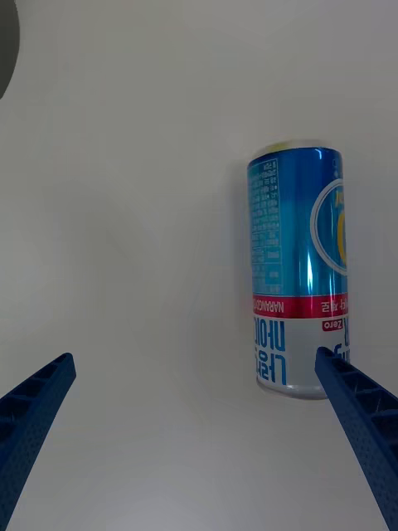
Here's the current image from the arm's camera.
Prompt: Can you tell whether the can is broader than 0.02m?
Response: yes

Prompt: Please, the length of the can, in meters? Digits only.
Response: 0.13

